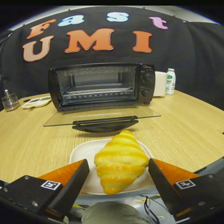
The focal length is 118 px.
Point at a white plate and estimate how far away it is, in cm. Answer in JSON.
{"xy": [82, 153], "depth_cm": 21.1}
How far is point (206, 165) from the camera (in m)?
0.179
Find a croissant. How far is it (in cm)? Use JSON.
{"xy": [121, 161], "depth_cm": 12.8}
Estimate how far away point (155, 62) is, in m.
0.831
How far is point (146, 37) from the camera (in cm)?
68.7
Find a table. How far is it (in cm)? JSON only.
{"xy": [29, 137], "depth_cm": 25.2}
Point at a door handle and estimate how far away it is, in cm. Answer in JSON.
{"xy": [105, 123], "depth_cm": 26.2}
